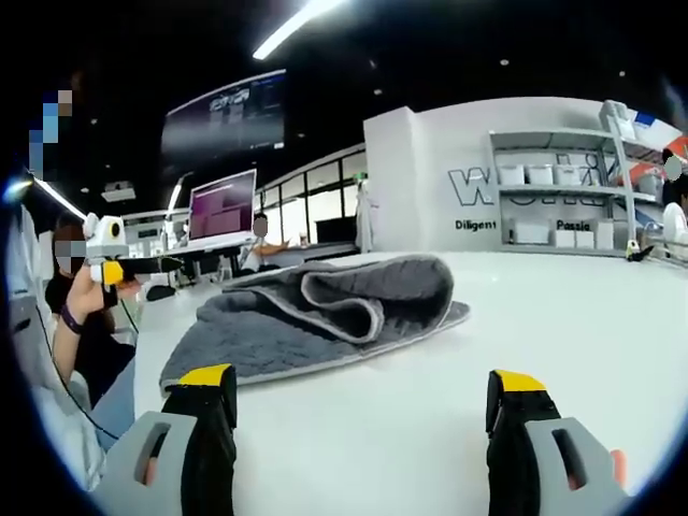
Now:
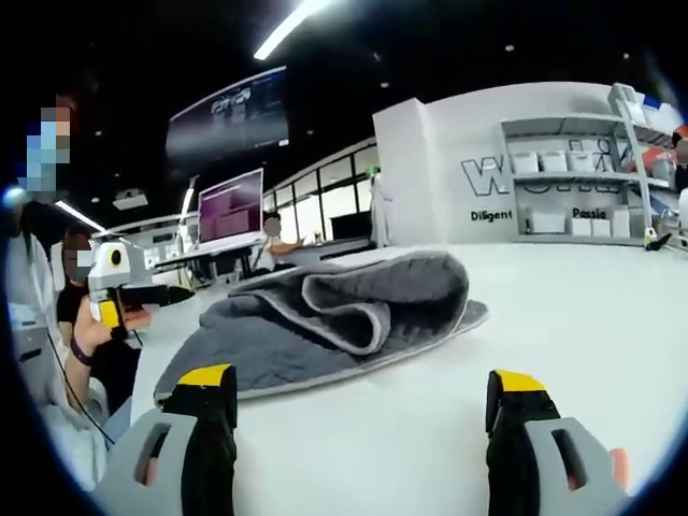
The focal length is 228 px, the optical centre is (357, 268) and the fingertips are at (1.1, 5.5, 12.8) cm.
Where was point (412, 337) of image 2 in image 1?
[403, 329]
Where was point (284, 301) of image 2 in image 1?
[282, 297]
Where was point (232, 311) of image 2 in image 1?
[229, 305]
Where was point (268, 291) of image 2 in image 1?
[265, 288]
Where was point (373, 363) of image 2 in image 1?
[371, 351]
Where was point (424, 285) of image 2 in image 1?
[414, 285]
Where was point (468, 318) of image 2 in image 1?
[452, 316]
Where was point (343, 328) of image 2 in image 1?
[341, 321]
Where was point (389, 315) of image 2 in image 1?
[382, 310]
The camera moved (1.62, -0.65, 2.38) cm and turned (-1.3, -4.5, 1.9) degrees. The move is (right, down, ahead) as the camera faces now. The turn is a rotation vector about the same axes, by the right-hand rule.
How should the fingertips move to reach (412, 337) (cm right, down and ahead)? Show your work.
In image 1: (403, 329)
Lens distortion: small
Corrected for the turn = (403, 329) rotated by (1.3, 4.5, -1.9) degrees = (424, 323)
Disparity in y = 323 - 337 = -14 px
Pixels from centre = 323 - 268 = 55 px
Depth = (focal length · move down - pixels from centre · move ahead) / disparity = (228 · (-0.65) - 55 · 2.38) / (-14) = (-148.2 - 130.9) / (-14) = -279.1 / (-14) = 19.9 cm
Right of the camera ≈ 5.0 cm
Down from the camera ≈ 6.3 cm
From the fingertips = (right, down, depth) - fingertips = (5.0, 6.3, 19.9) - (1.1, 5.5, 12.8) = (3.9, 0.8, 7.1) cm
Would the fingertips close on that exact spot? no
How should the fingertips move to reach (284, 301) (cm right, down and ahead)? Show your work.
In image 1: (282, 297)
Lens distortion: small
Corrected for the turn = (282, 297) rotated by (1.3, 4.5, -1.9) degrees = (302, 293)
Disparity in x = 302 - 284 = 18 px
Pixels from centre = 302 - 357 = -55 px
Depth = (focal length · move right - pixels from centre · move ahead) / disparity = (228 · 1.62 - (-55) · 2.38) / 18 = (369.36 - (-130.9)) / 18 = 500.26 / 18 = 27.8 cm
Right of the camera ≈ -9.3 cm
Down from the camera ≈ 4.2 cm
From the fingertips = (right, down, depth) - fingertips = (-9.3, 4.2, 27.8) - (1.1, 5.5, 12.8) = (-10.4, -1.3, 15.0) cm
Would the fingertips close on that exact spot? no
